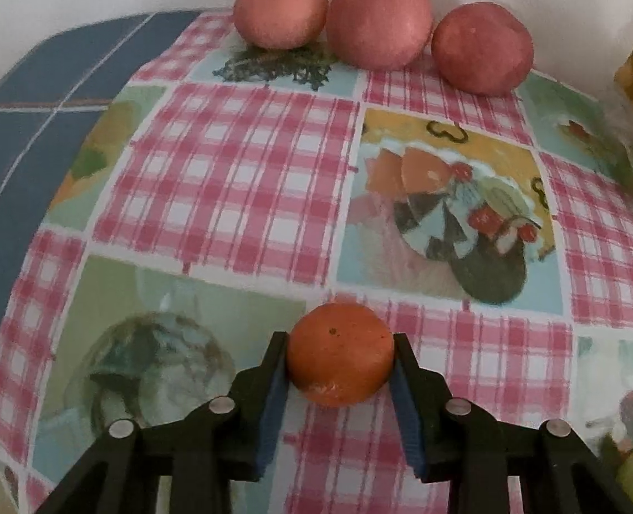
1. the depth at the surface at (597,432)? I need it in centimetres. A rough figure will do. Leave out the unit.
11
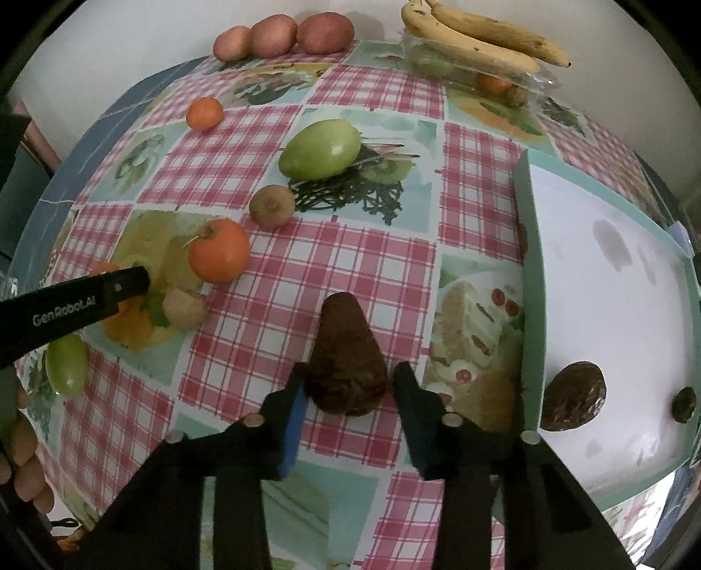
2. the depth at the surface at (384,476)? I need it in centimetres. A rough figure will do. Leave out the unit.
11
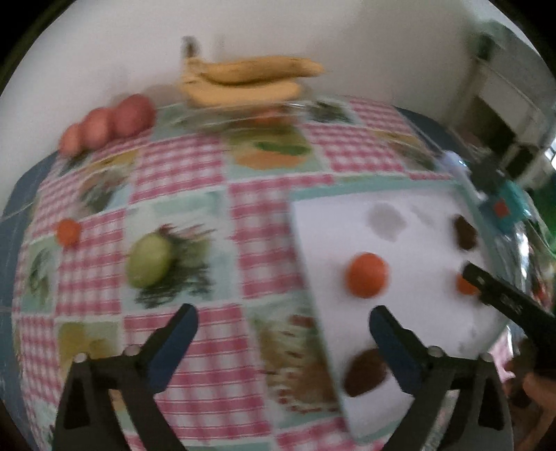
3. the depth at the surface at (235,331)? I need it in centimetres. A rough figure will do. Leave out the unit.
16
